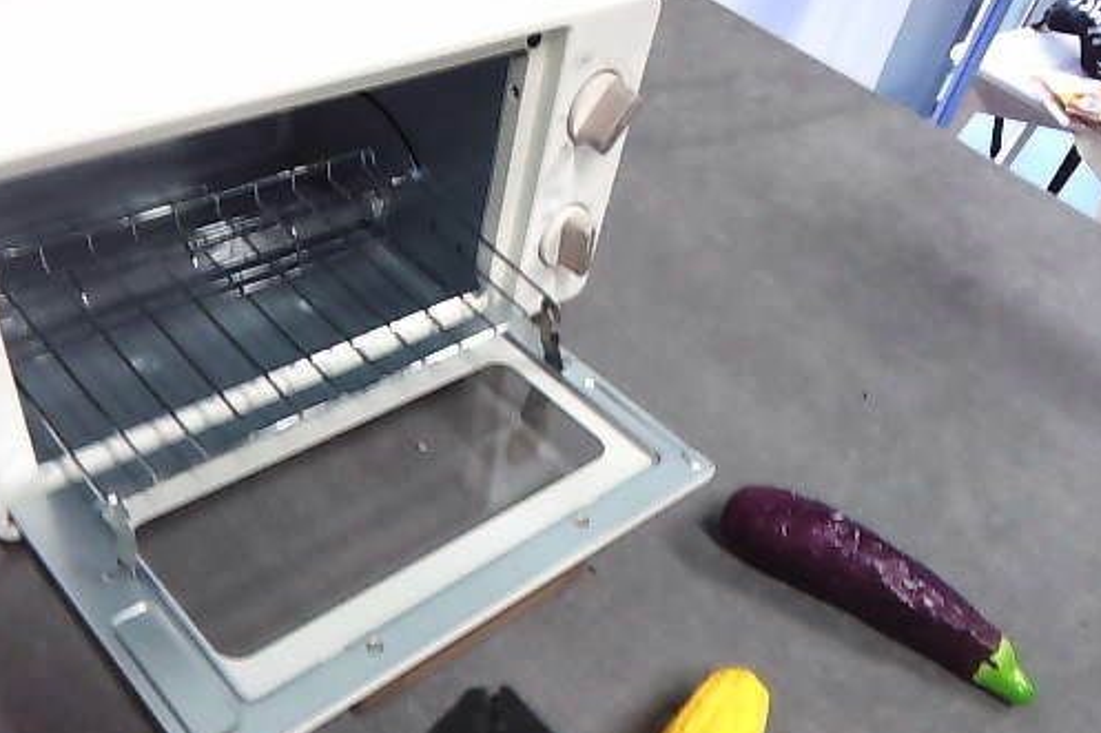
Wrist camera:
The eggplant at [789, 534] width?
1.5 inches.
